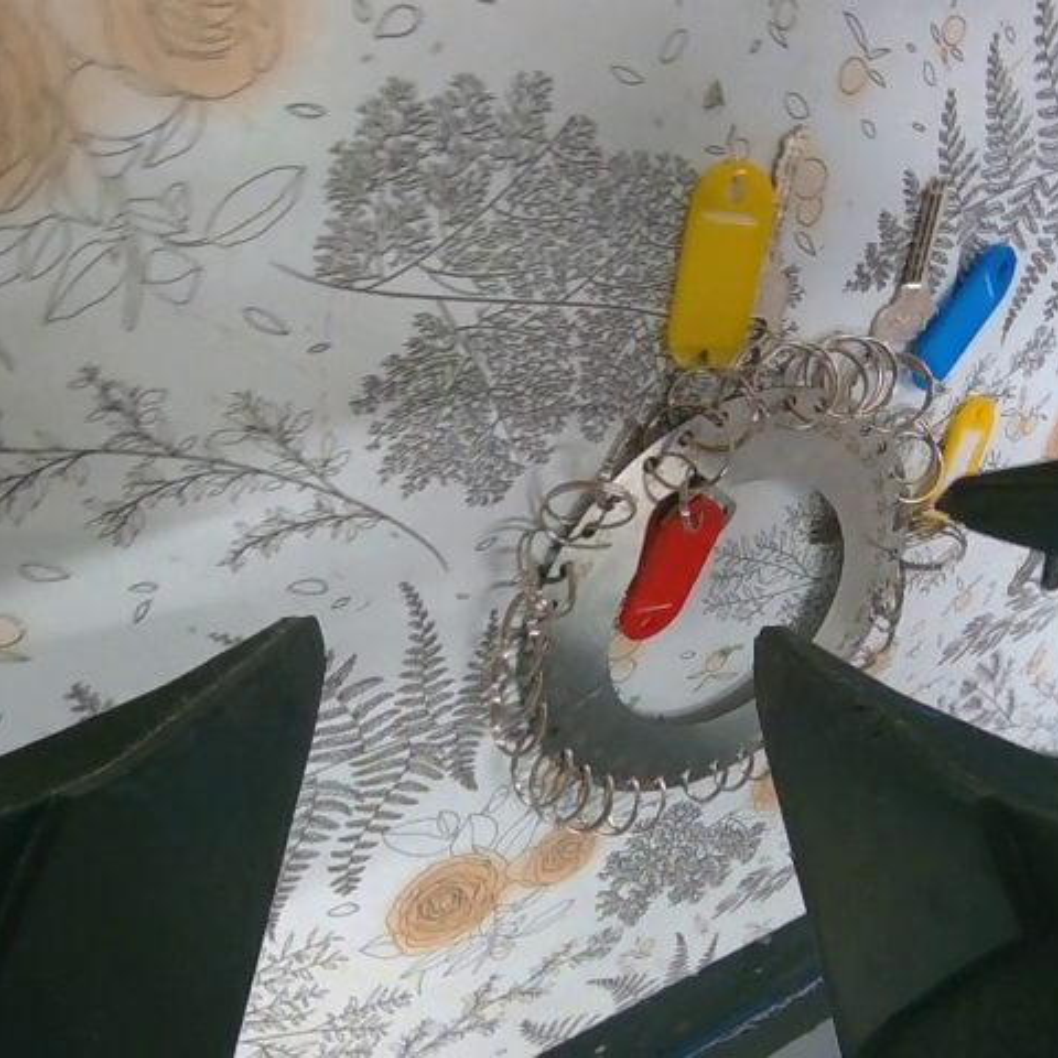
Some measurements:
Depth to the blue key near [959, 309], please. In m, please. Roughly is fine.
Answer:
Roughly 0.25 m from the viewpoint.
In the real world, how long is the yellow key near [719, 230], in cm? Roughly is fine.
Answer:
I'd say 5 cm.
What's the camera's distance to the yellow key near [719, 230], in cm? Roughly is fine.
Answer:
Roughly 20 cm from the viewpoint.
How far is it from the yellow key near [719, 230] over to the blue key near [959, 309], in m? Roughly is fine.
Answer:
About 0.10 m, straight-line.
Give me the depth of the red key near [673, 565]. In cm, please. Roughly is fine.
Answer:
It's 24 cm away.
